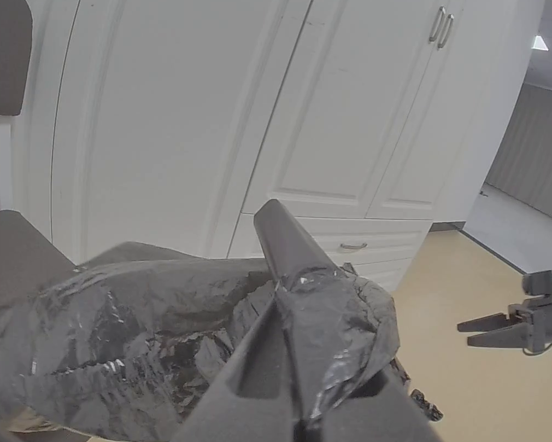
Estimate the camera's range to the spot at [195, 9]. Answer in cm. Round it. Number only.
39

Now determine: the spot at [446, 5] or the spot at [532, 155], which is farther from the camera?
spot at [532, 155]

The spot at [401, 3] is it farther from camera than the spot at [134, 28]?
Yes.

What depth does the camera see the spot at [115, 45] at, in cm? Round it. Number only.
38

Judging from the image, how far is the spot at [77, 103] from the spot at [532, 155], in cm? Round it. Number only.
635

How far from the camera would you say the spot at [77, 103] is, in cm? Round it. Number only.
41

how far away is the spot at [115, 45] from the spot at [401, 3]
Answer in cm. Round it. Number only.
63

